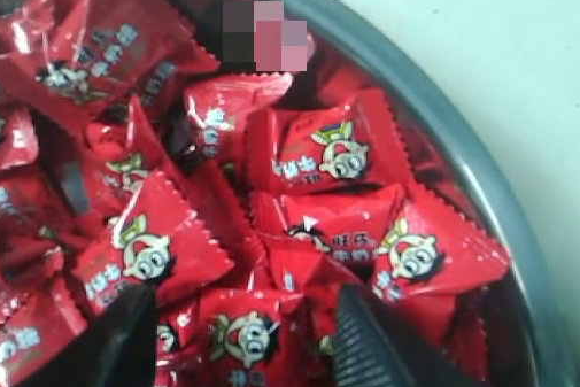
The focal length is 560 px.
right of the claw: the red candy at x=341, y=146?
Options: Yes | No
Yes
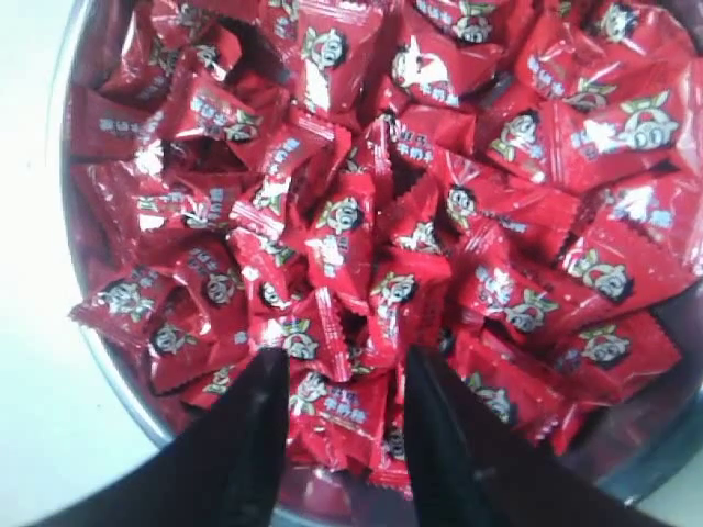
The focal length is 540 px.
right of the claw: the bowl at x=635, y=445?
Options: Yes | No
Yes
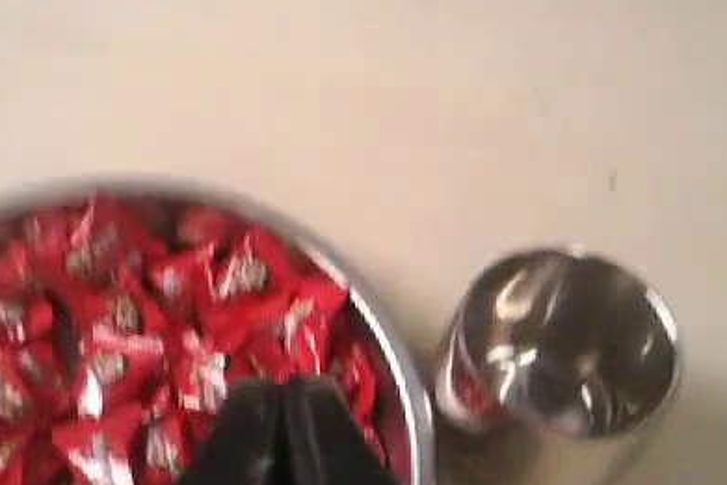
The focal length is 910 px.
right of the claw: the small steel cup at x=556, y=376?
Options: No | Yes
Yes
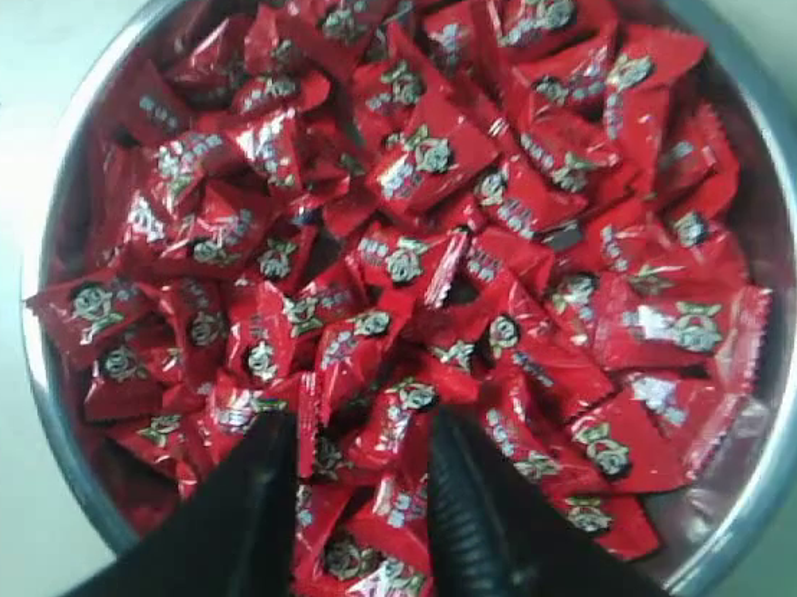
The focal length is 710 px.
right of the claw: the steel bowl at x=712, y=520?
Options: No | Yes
Yes
